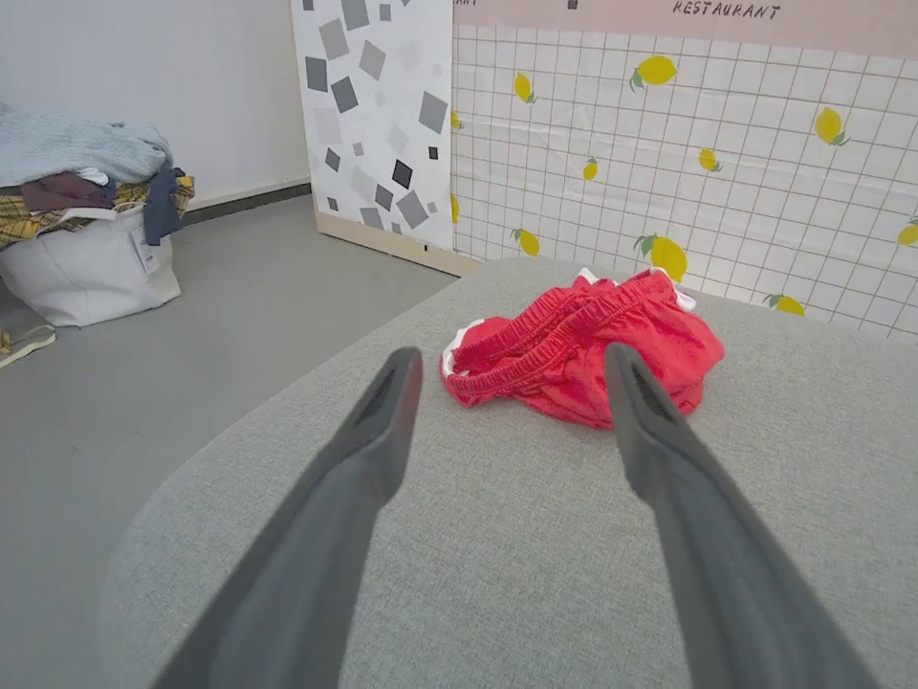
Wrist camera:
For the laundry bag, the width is two hundred fourteen millimetres.
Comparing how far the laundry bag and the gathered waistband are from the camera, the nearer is the gathered waistband.
